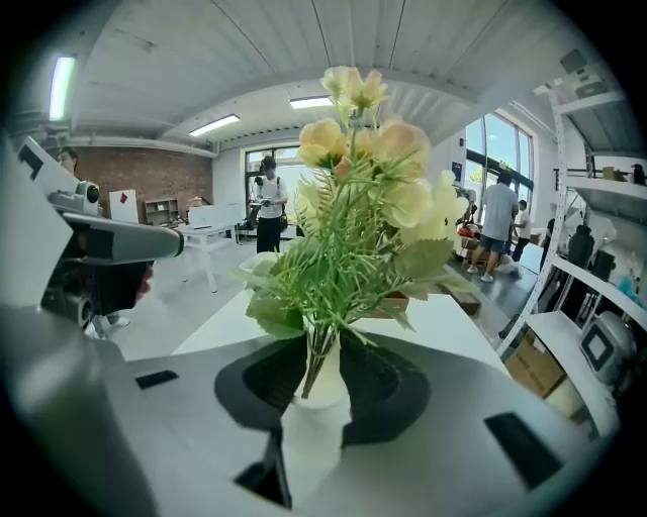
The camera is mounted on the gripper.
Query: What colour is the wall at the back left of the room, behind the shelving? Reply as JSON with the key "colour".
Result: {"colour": "reddish-brown"}
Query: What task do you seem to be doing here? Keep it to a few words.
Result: Handling a vase of flowers
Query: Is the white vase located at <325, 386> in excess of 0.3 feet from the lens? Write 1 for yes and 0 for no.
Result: 1
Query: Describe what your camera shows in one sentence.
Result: A bouquet of pale yellow and peach flowers with green leaves stands in a white vase close to the gripper, in a bright workshop-like room with several people, tables and shelves in the background.
